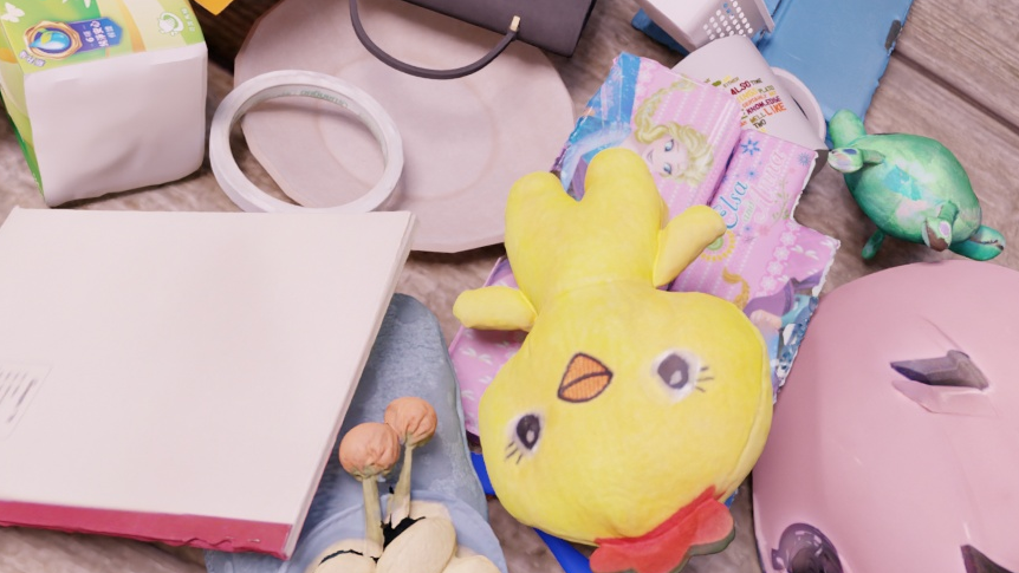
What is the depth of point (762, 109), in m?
0.64
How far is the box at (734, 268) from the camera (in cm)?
56.4
